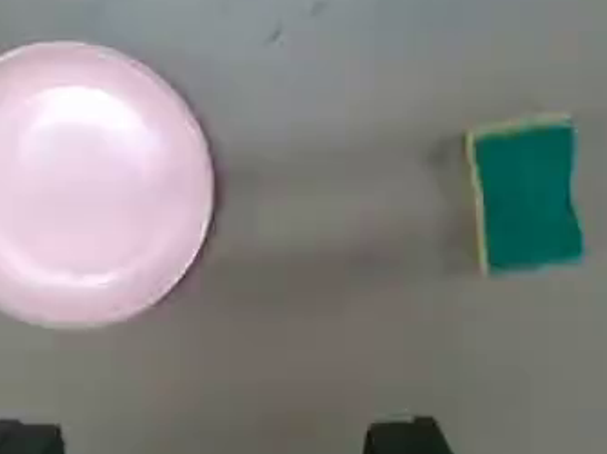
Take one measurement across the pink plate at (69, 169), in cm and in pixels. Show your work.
Real size ~ 20.2 cm
Edge pixels: (67, 42), (67, 325)
Size in the image = 325 - 42 = 283 px
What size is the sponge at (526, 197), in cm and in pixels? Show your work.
Real size ~ 10.3 cm
Edge pixels: (518, 121), (535, 267)
Size in the image = sqrt((535 - 518)**2 + (267 - 121)**2) = 147 px
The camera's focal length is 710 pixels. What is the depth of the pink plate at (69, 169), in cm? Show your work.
Depth = focal length * real size / size in the image = 710 * 20.2 / 283 = 50.7 cm
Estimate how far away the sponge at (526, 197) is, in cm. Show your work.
Depth = focal length * real size / size in the image = 710 * 10.3 / 147 = 49.7 cm
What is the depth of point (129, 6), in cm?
48.0
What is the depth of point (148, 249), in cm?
51.0
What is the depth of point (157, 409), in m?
0.544
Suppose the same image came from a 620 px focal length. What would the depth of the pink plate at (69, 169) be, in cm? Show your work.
Depth = focal length * real size / size in the image = 620 * 20.2 / 283 = 44.3 cm
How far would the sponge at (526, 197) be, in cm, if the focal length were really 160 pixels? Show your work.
Depth = focal length * real size / size in the image = 160 * 10.3 / 147 = 11.2 cm
